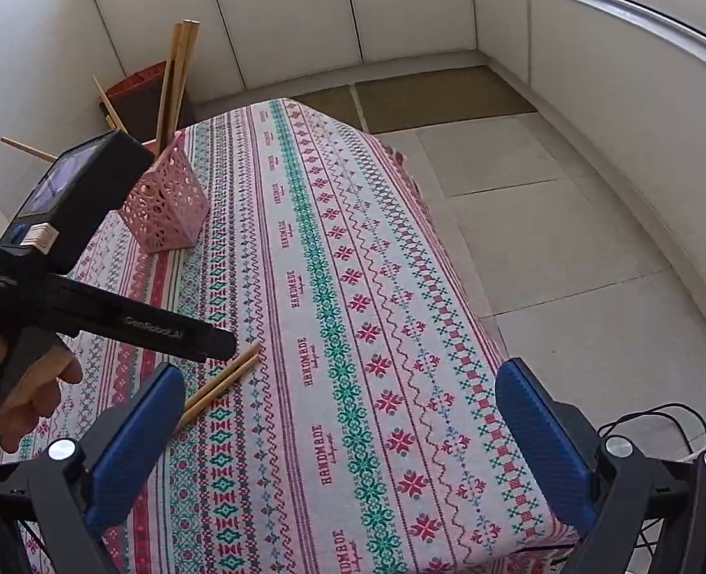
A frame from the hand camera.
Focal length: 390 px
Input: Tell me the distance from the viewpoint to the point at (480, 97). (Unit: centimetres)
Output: about 103 cm
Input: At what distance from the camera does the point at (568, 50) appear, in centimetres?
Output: about 63 cm
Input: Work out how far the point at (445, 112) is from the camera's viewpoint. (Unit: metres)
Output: about 1.00 m
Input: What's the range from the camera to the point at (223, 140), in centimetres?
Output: about 53 cm
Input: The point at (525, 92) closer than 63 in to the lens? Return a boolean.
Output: true
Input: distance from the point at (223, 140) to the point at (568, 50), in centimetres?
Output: about 72 cm
